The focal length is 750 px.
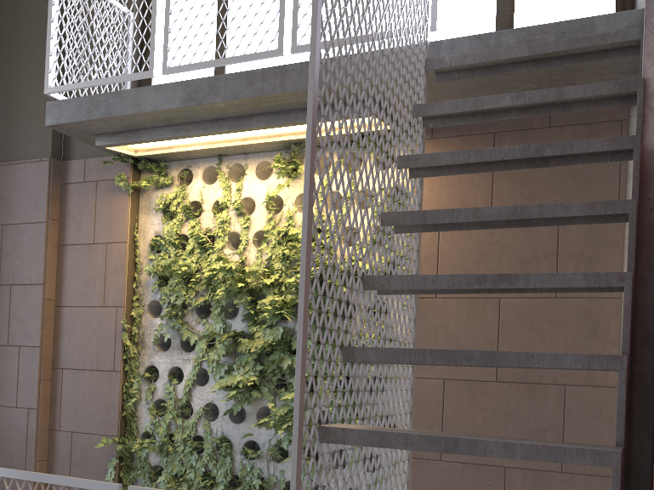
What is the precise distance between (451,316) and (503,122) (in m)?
1.21

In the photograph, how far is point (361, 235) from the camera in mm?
5150

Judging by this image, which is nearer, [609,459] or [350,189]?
[609,459]

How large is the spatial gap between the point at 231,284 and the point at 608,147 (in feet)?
9.38

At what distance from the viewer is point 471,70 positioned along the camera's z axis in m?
3.98

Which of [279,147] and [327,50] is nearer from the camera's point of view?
[327,50]

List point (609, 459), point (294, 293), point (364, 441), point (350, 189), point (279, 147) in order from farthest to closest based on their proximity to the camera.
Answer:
1. point (279, 147)
2. point (294, 293)
3. point (350, 189)
4. point (364, 441)
5. point (609, 459)

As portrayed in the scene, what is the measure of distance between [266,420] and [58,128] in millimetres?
2445

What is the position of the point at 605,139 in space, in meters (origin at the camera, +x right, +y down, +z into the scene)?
(1.10, -0.41, 3.12)

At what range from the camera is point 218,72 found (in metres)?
5.83

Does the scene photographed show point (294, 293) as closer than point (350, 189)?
No

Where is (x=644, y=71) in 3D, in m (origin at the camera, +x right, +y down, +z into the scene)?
(1.30, -0.70, 3.31)

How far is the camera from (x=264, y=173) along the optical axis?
5699 mm

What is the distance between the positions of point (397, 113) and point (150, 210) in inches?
116

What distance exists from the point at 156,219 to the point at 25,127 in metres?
1.45

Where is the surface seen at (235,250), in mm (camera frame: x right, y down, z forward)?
(-695, 43, 5668)

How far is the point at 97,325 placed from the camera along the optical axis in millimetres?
5761

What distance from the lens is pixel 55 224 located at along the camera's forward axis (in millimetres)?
6046

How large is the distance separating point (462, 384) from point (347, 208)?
6.64ft

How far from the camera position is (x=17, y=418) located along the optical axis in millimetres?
5790

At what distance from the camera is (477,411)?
14.6 ft

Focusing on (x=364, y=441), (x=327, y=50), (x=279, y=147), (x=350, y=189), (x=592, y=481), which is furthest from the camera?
(x=279, y=147)

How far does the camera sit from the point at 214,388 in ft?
17.2
